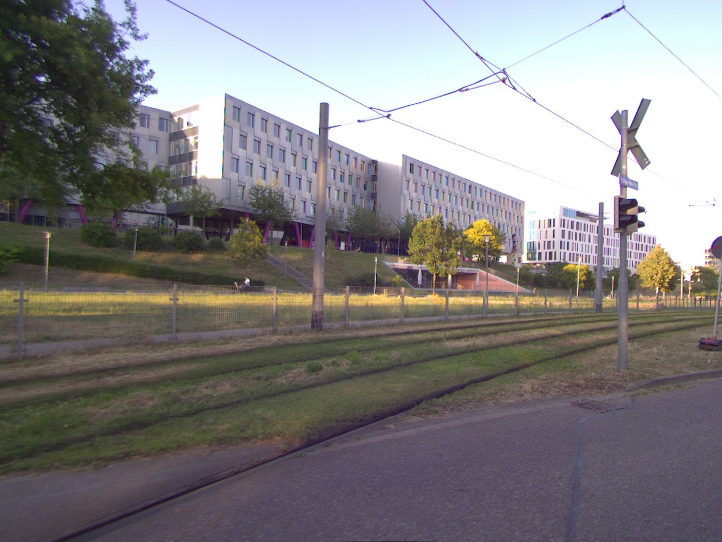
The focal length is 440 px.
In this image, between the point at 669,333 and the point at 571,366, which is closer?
the point at 571,366

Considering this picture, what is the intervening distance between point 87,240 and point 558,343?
52.2 meters

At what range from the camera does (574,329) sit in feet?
43.3

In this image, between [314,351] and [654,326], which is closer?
[314,351]

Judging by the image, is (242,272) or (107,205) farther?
(242,272)

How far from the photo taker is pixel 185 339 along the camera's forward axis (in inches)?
388

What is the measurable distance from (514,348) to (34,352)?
8.96m

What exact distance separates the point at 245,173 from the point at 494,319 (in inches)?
2385

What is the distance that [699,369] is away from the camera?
762 cm

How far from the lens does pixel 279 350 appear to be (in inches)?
341

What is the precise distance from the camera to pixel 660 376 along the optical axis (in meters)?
6.96

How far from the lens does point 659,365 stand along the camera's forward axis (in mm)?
7685

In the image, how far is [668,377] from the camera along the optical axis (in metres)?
7.04

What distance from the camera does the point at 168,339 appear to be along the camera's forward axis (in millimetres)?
9668

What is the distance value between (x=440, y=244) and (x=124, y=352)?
45.4 meters

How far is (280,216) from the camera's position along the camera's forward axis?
223ft

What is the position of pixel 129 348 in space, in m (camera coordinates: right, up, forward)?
(-4.26, -1.38, 8.54)

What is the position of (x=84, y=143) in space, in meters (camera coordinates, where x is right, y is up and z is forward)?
(-7.95, 3.51, 13.45)

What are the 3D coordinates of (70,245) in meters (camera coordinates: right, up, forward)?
(-29.60, 2.45, 47.74)

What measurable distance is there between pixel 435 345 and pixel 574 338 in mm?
4556

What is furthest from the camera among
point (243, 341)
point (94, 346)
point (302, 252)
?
point (302, 252)

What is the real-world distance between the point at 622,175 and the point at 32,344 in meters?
11.5

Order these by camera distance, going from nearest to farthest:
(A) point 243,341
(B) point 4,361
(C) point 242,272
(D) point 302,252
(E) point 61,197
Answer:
(B) point 4,361
(A) point 243,341
(E) point 61,197
(C) point 242,272
(D) point 302,252
